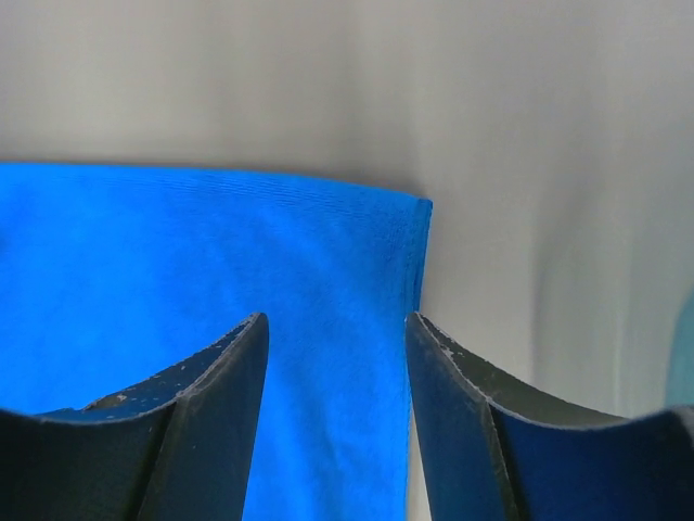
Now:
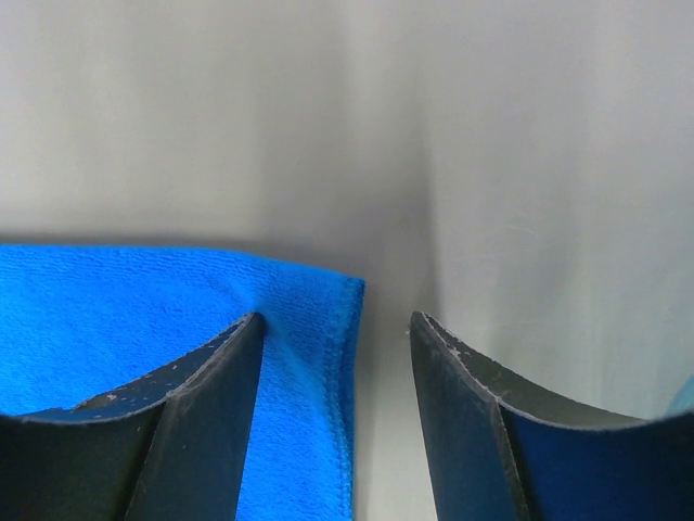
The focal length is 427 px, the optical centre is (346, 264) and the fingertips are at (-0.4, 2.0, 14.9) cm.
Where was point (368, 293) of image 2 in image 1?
[435, 213]
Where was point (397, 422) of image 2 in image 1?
[462, 308]
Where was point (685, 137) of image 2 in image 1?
out of view
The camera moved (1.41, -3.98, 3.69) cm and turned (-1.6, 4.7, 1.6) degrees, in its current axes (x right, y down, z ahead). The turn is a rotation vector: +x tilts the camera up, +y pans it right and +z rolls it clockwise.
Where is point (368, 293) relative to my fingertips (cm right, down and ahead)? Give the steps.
Match in image 1: (435, 213)
Lens distortion: small
Corrected for the turn = (435, 213) rotated by (1.6, -4.7, -1.6) degrees = (398, 200)
Shift in y = 200 - 293 = -93 px
Pixels from centre = 200 - 264 = -64 px
Depth = (focal length · move down - pixels from centre · move ahead) / shift = (427 · (-3.98) - (-64) · 3.69) / (-93) = (-1699.46 - (-236.16)) / (-93) = -1463.3 / (-93) = 15.7 cm
Right of the camera = (x - centre x) · depth / focal length = (368 - 346) · 15.7 / 427 = 0.8 cm
Down from the camera = (y - centre y) · depth / focal length = (293 - 264) · 15.7 / 427 = 1.1 cm
From the fingertips = (right, down, depth) - fingertips = (0.8, 1.1, 15.7) - (-0.4, 2.0, 14.9) = (1.2, -0.9, 0.8) cm
Between the fingers? maybe
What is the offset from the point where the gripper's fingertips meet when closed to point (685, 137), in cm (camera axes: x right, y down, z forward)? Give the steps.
Match in image 1: out of view, so can't triangulate
Depth ≈ 13.5 cm
Right of the camera ≈ 10.9 cm
Down from the camera ≈ -4.1 cm
From the fingertips = (right, down, depth) - fingertips = (10.9, -4.1, 13.5) - (-0.4, 2.0, 14.9) = (11.3, -6.1, -1.4) cm
Between the fingers? no
